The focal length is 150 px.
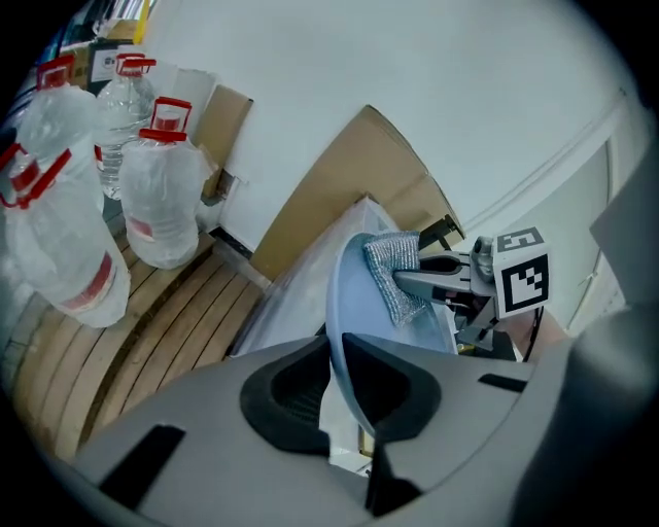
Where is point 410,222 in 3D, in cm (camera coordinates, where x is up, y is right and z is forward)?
(14.8, 29.9, 55.2)

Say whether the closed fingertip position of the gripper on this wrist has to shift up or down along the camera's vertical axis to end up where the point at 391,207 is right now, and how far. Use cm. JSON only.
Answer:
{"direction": "up", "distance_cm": 25.2}

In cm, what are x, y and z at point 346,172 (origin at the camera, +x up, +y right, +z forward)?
(30.8, 4.8, 49.3)

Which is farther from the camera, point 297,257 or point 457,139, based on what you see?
point 297,257

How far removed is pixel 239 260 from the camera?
2.761 ft

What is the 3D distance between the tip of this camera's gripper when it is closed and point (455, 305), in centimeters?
15.6

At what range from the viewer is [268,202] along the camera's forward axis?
63.6cm

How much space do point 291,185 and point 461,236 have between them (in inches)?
28.13

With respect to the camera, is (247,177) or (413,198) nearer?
(413,198)

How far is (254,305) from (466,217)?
1.093 m

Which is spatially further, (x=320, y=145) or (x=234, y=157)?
(x=234, y=157)

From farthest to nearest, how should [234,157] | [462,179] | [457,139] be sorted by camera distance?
1. [234,157]
2. [462,179]
3. [457,139]

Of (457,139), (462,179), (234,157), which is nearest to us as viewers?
(457,139)

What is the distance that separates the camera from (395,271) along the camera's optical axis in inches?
7.92

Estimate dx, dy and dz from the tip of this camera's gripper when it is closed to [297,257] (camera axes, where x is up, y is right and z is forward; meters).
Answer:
(0.071, -0.186, 0.659)

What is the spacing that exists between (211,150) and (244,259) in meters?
0.608

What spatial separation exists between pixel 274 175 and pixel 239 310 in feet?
2.198

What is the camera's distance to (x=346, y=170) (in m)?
0.488

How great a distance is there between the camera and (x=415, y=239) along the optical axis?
0.198 metres

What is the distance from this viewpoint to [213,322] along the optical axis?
0.601 metres

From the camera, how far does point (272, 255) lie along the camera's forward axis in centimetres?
79.8

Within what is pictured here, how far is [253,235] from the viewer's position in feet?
2.519

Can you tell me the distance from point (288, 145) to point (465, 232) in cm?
78.1

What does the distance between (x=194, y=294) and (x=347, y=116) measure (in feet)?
3.159

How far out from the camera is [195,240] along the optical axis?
512 millimetres

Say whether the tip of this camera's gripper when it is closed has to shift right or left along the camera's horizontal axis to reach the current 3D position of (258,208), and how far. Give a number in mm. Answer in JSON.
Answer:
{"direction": "left", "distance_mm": 350}

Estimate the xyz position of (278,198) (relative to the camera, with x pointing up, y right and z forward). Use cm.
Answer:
(26.9, -23.0, 61.5)
